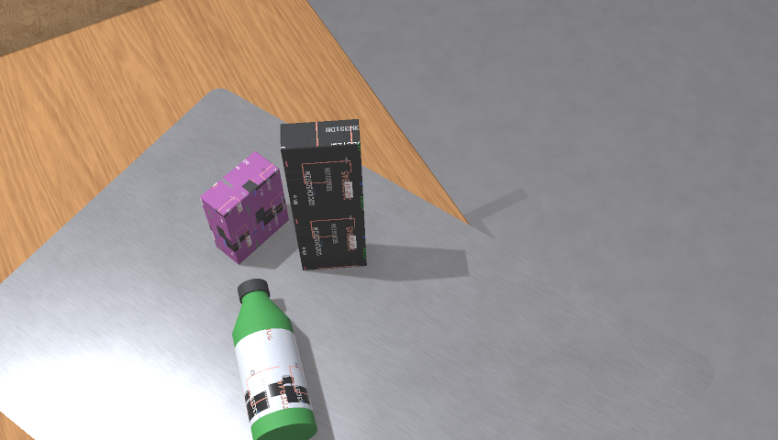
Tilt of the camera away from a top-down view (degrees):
33
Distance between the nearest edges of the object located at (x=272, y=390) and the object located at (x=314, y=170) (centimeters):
4.3
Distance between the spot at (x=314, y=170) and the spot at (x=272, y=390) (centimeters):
19.8
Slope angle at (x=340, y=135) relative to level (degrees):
0
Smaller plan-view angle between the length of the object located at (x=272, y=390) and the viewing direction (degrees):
16
